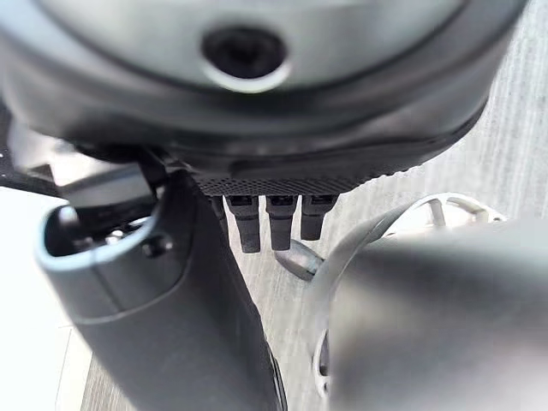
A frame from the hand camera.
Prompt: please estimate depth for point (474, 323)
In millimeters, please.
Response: 96 mm

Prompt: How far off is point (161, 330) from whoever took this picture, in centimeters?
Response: 5.4 cm

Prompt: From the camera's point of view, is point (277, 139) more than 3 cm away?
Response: yes

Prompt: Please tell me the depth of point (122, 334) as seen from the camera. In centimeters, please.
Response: 5.2 cm

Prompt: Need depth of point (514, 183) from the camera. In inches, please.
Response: 22.4 in

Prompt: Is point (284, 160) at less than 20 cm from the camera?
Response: yes

